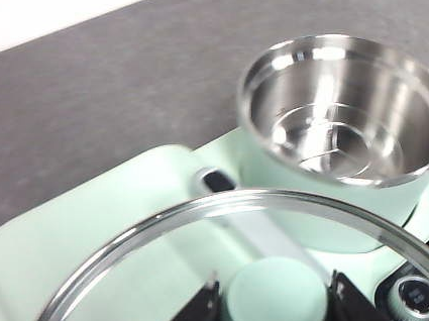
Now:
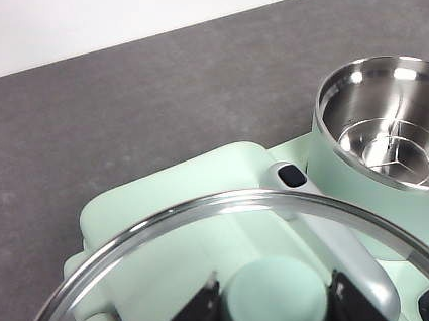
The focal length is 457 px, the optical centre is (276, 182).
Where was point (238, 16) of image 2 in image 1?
out of view
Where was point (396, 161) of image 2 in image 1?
[335, 148]
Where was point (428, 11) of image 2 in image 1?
out of view
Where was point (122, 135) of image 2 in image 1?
[34, 148]
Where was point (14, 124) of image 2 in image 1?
out of view
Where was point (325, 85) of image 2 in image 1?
[248, 75]
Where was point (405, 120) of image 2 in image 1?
[340, 103]
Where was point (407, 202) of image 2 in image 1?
[347, 199]
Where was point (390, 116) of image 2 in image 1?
[323, 100]
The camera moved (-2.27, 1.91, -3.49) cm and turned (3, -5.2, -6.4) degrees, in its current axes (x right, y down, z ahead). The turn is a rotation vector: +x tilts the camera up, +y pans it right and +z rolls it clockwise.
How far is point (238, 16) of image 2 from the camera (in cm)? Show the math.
Match in image 1: out of view, so can't triangulate
Depth ≈ 70.6 cm
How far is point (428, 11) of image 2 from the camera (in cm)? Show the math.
Match in image 1: out of view, so can't triangulate
Depth ≈ 75.1 cm
